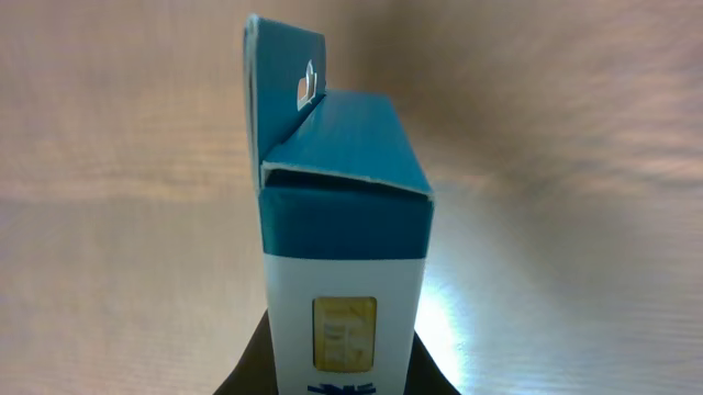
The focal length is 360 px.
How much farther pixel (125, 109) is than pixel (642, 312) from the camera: 2.7 inches.
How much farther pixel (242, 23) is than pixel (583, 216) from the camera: 1.6 inches.
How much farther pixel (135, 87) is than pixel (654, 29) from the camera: 2.9 inches.
